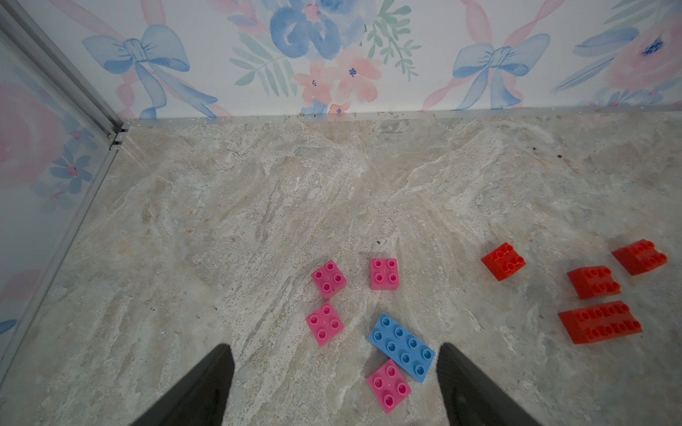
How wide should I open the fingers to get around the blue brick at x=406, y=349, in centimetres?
3.1 cm.
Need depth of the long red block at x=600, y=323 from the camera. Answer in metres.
0.262 m.
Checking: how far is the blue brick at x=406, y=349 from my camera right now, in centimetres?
24.7 cm.
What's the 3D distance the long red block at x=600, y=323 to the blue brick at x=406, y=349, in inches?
8.6 in.
